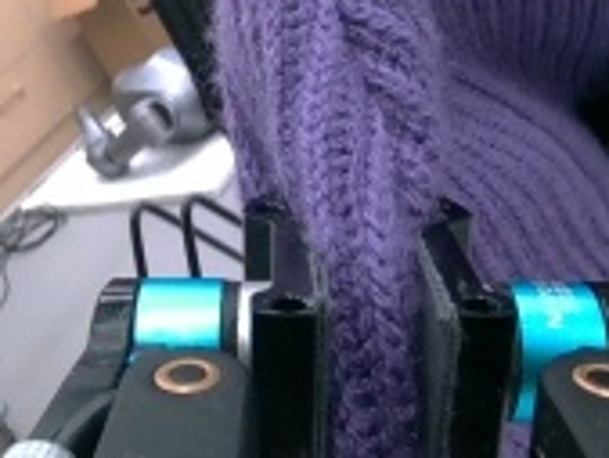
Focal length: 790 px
Of the point at <513, 70> and the point at <131, 48>, the one nearer the lens is the point at <513, 70>.
Looking through the camera, the point at <5, 77> is about 2.8m away.
Comparing the point at <81, 261> and the point at <84, 48>, the more distant object is the point at <84, 48>.
The distance from the camera to the point at <135, 5> is 2.8m.
